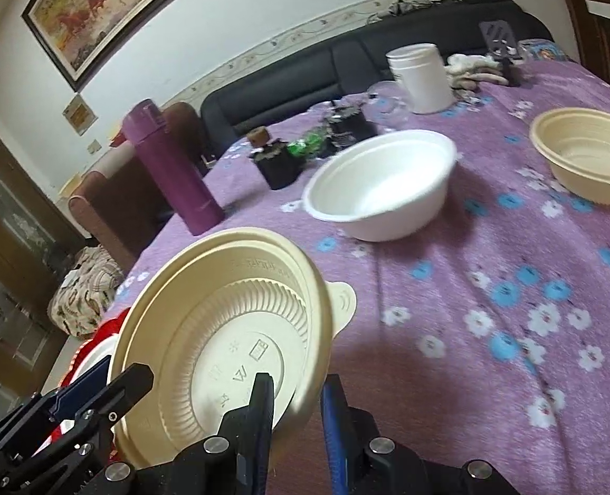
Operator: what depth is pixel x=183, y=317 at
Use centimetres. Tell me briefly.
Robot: 20.1 centimeters.
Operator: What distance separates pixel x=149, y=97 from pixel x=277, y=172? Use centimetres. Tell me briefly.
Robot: roughly 197.4 centimeters
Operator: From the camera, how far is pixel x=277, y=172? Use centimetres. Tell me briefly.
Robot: Close to 47.4 centimeters.
